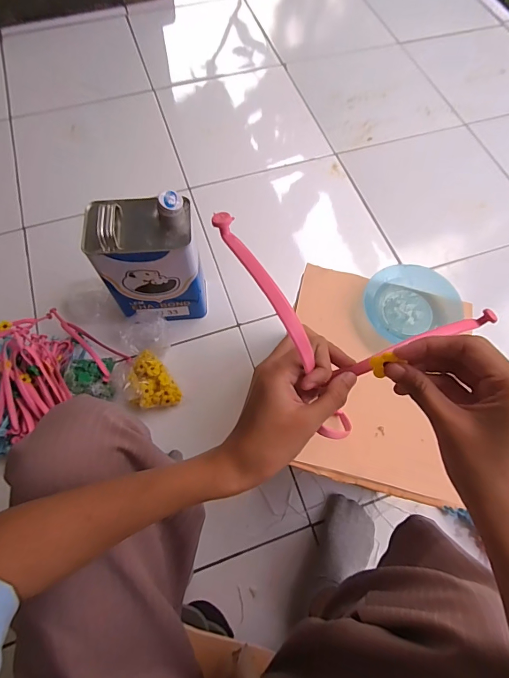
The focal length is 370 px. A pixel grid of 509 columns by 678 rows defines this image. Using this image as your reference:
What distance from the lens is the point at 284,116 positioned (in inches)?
39.39

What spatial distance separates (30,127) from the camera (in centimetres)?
96.9

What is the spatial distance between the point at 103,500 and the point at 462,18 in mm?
1712

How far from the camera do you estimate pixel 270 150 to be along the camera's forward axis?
3.158ft

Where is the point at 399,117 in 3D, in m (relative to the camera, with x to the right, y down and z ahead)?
(0.394, -0.603, 1.012)

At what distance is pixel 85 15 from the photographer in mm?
1105

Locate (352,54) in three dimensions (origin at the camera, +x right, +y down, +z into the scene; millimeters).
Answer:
(292, -851, 1111)

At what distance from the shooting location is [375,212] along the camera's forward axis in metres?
0.922

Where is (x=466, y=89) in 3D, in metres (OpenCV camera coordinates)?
(0.624, -0.736, 1.094)

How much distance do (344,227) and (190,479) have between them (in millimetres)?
770

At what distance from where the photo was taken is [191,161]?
0.938 meters

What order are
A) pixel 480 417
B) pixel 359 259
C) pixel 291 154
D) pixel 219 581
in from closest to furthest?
1. pixel 480 417
2. pixel 219 581
3. pixel 359 259
4. pixel 291 154

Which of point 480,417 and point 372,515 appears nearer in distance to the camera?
point 480,417

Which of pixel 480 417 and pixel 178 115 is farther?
pixel 178 115

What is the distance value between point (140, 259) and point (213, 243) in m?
0.313

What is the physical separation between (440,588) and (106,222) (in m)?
0.597

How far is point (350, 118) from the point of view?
3.295 feet

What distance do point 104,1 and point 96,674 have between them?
1.583 metres

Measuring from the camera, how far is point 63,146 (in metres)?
0.949

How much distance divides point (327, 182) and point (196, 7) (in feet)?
3.017

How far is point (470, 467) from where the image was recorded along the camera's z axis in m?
0.205

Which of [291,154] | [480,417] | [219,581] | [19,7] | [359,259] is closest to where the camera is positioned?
[480,417]

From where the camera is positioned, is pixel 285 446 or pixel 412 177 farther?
pixel 412 177
